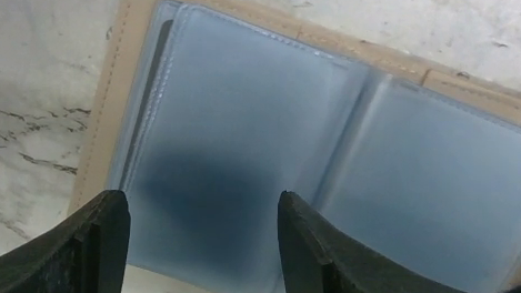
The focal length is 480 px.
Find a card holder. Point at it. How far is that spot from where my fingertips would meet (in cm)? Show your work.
Where the fingertips would meet: at (201, 202), depth ≈ 14.9 cm
Card holder: at (262, 115), depth ≈ 16.7 cm
Forward = object depth − fingertip depth = 16.7 − 14.9 = 1.8 cm
Right of the fingertips ≈ 2.1 cm
Down from the fingertips ≈ -2.8 cm
Total distance = √(forward² + right² + down²) = √(1.8² + 2.1² + (-2.8)²) = 3.9 cm
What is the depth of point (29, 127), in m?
0.18
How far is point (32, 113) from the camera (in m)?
0.18
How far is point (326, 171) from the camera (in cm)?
17.0
